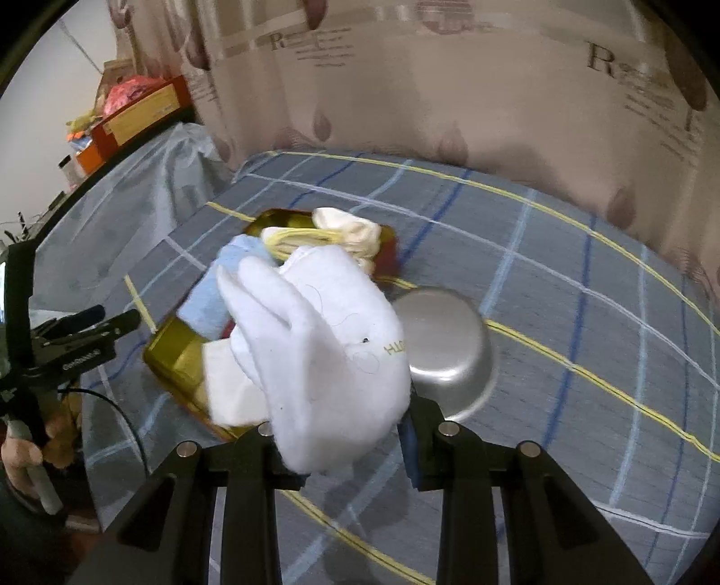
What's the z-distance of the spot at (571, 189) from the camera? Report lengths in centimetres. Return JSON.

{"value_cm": 28.7}

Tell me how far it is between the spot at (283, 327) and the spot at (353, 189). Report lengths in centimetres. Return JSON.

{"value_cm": 37.3}

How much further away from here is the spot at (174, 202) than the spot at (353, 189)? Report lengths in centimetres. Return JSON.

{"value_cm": 29.6}

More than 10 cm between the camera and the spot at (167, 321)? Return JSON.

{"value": true}

